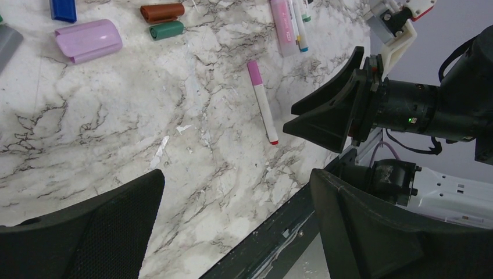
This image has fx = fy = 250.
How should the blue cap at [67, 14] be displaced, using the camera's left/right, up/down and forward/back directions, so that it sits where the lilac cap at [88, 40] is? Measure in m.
0.012 meters to the right / 0.017 meters down / 0.004 meters forward.

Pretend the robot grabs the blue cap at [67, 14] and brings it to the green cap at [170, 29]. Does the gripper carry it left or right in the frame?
Right.

